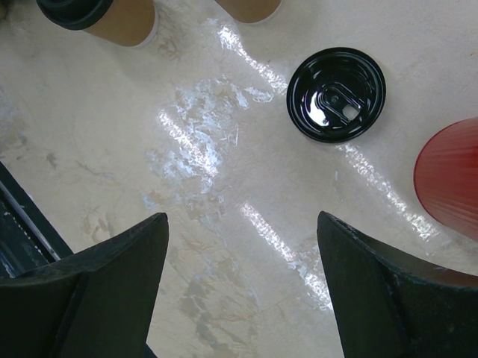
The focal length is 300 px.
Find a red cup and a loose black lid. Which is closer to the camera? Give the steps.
Red cup: pixel (452, 179), depth ≈ 19.6 cm
Loose black lid: pixel (336, 93), depth ≈ 28.7 cm
Depths: 19.6 < 28.7
Closer to the camera: red cup
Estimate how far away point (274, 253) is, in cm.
32.6
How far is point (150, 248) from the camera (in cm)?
11.8
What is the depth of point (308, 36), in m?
0.299
